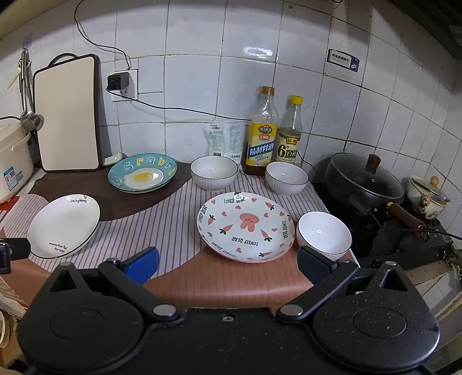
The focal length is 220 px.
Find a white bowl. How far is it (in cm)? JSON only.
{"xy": [212, 172], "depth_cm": 59.2}
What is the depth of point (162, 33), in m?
0.436
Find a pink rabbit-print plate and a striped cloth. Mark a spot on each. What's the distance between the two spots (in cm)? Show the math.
Pink rabbit-print plate: at (246, 227), depth ≈ 46.2 cm
Striped cloth: at (166, 226), depth ≈ 44.7 cm
Offset in the image plane ≈ 17.1 cm
Depth offset = 46.2 − 44.7 = 1.5 cm
Straight-line distance = √(offset in the image plane² + depth offset²) = √(17.1² + 1.5²) = 17.2 cm
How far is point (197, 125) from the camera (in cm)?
61.8
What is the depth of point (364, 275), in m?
0.074
